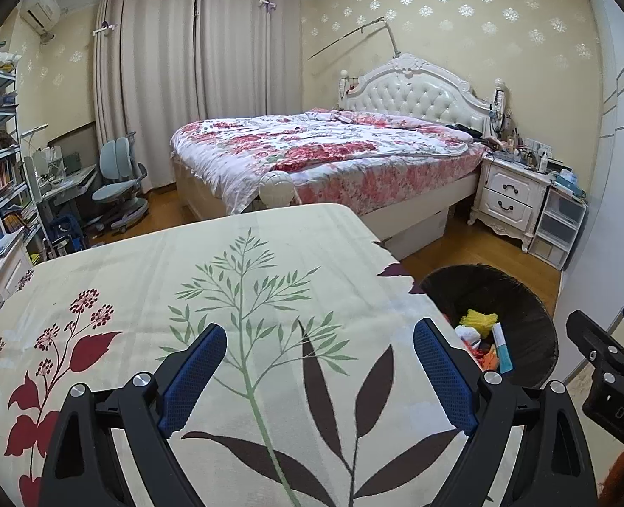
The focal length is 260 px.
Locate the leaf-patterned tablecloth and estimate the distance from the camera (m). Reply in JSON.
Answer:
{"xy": [252, 275], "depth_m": 0.306}

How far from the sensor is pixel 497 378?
6.3 centimetres

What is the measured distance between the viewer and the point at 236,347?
220 mm

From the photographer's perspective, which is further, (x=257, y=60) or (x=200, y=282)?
(x=257, y=60)

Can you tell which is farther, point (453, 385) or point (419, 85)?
point (419, 85)

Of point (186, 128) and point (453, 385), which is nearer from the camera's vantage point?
point (453, 385)

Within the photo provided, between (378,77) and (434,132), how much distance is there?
50.33 inches

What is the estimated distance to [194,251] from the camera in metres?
0.355

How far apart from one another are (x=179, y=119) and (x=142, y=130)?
0.420 m

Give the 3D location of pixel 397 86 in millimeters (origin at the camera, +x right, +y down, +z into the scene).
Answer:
(821, -1627, 2067)

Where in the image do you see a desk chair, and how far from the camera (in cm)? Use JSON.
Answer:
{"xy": [117, 186], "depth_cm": 176.7}

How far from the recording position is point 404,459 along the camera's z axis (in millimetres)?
133

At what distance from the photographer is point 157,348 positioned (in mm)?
211

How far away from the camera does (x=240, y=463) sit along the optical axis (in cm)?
13.1

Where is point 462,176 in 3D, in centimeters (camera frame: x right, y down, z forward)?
(92.8, -47.7, 136.5)

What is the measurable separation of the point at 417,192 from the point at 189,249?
3.415 feet

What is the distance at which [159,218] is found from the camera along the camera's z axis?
198.0 cm

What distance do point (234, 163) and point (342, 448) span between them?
30.51 inches

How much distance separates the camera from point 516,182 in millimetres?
1293
